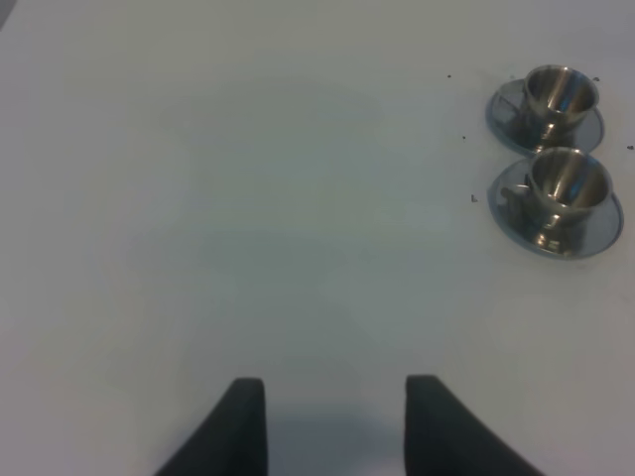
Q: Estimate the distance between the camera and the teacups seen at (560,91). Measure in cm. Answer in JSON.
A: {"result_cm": 45.6}
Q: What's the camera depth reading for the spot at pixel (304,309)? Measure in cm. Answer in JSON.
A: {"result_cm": 37.0}
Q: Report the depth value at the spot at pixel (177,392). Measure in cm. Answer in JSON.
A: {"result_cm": 33.9}
